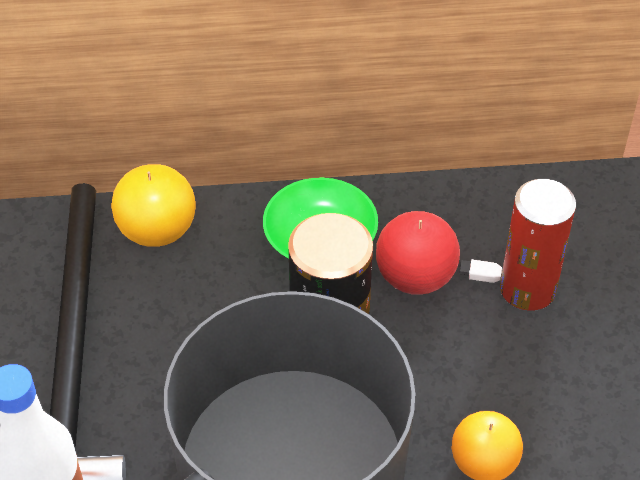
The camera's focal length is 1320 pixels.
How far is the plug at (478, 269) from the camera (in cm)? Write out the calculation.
Physical size: about 3.9 cm
Edge pixels: (460, 267), (500, 273)
Size in the image = sqrt((500 - 460)^2 + (273 - 267)^2) = 40 px
Depth = focal length * physical size / size in the image = 1320 * 3.9 / 40 = 128.7 cm
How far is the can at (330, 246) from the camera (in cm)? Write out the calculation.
Physical size: about 7.6 cm
Edge pixels: (328, 295), (332, 213)
Size in the image = sqrt((332 - 328)^2 + (295 - 213)^2) = 82 px
Depth = focal length * physical size / size in the image = 1320 * 7.6 / 82 = 122.3 cm
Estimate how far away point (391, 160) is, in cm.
178.4
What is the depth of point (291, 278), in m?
1.174
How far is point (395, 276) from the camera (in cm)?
121.8
